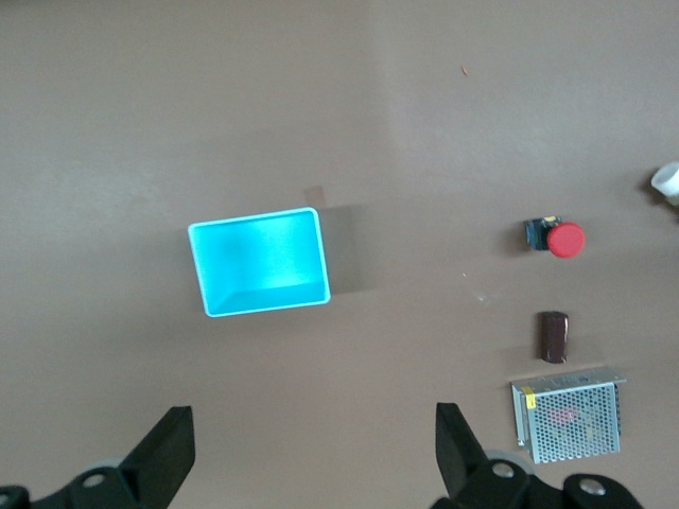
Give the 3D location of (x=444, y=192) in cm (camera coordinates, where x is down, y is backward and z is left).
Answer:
(-8.2, -50.3, -12.4)

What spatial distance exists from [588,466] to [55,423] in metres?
0.752

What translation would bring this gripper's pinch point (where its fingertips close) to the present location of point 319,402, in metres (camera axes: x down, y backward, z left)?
(0.134, -0.397, 0.021)

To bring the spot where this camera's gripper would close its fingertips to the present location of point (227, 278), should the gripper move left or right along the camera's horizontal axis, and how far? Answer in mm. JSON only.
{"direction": "left", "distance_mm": 137}

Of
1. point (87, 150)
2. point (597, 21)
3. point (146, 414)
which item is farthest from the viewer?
point (146, 414)

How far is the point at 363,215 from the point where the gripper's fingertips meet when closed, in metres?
0.368

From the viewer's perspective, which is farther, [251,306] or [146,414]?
[146,414]

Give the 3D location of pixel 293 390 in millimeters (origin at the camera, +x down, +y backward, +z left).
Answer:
(179, -559, 67)

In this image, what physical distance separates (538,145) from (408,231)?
184mm

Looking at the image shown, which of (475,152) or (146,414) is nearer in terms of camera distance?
(475,152)

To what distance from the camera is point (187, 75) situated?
0.488m

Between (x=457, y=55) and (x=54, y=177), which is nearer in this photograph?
(x=457, y=55)

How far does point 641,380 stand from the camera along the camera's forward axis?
53.9cm

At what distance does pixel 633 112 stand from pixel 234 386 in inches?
23.83

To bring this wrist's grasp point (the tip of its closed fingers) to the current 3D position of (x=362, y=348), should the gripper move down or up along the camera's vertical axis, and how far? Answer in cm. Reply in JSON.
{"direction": "down", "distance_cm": 5.6}

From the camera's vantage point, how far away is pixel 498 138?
0.489 meters

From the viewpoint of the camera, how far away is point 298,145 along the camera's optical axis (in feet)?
1.637

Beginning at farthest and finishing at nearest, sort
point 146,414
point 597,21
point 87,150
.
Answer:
point 146,414 > point 87,150 > point 597,21

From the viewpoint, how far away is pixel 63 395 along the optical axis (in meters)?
0.573

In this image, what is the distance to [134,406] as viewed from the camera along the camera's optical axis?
1.877 ft

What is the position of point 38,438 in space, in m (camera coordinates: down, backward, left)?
(0.258, -0.587, 0.437)

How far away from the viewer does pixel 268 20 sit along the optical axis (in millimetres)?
473

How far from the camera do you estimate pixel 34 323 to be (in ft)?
1.819

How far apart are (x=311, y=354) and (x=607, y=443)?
395mm

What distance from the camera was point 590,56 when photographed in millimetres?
469

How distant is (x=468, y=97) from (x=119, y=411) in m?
0.623

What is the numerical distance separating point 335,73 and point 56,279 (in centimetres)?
44.9
